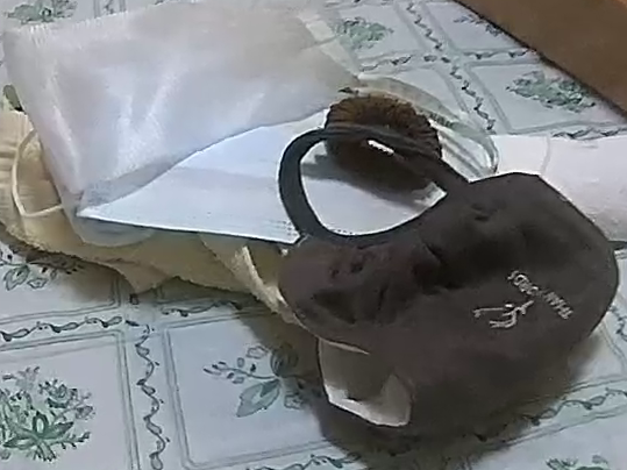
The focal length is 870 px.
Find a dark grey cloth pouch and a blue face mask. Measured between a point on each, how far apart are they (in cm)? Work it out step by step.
Dark grey cloth pouch: at (450, 308), depth ≈ 31.5 cm
Blue face mask: at (193, 193), depth ≈ 34.6 cm
Gap in the image plane ≈ 10.9 cm
Depth gap = 34.6 − 31.5 = 3.1 cm
Total distance = √(gap in the image plane² + depth gap²) = √(10.9² + 3.1²) = 11.3 cm
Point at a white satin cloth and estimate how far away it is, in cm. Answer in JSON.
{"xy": [161, 86], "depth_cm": 35.4}
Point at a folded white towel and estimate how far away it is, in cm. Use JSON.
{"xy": [626, 180], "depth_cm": 39.6}
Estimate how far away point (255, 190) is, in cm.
35.1
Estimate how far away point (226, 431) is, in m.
0.323
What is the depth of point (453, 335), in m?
0.301
